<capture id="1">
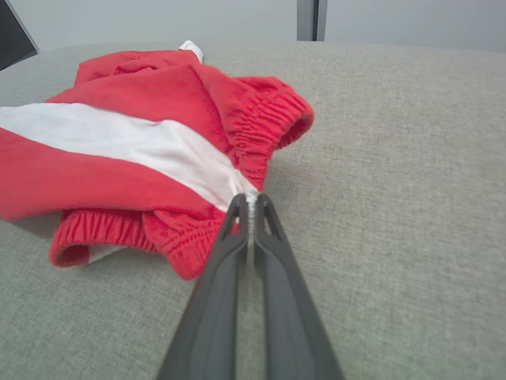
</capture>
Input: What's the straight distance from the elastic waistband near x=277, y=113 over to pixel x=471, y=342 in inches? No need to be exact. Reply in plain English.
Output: Roughly 5 inches.
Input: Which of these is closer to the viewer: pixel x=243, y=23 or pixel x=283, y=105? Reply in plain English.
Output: Pixel x=283, y=105, I think.
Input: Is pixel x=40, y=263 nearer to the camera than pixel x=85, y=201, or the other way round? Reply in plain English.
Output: Pixel x=85, y=201, it seems.
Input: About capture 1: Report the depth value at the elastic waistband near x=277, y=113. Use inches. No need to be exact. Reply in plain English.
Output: It's roughly 4 inches from the lens.
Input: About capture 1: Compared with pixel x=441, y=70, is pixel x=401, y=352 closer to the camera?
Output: Yes.
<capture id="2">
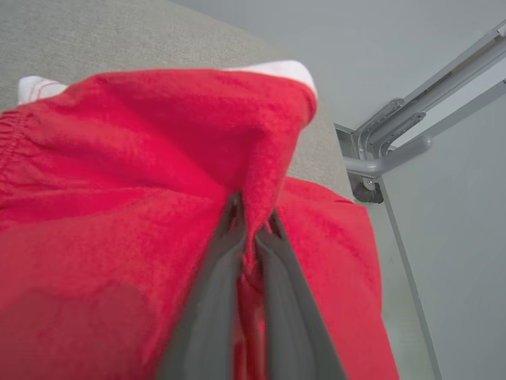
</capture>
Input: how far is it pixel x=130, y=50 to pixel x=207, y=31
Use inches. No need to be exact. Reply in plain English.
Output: About 4 inches.
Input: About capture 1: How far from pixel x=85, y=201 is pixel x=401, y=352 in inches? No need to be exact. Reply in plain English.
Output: About 6 inches apart.
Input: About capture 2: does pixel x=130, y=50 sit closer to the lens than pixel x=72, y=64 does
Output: No.
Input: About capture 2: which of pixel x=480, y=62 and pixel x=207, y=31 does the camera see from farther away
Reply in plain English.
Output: Pixel x=480, y=62 lies farther out.
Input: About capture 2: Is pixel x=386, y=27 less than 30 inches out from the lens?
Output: Yes.
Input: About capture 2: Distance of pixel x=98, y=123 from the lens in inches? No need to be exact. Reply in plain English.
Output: About 5 inches.
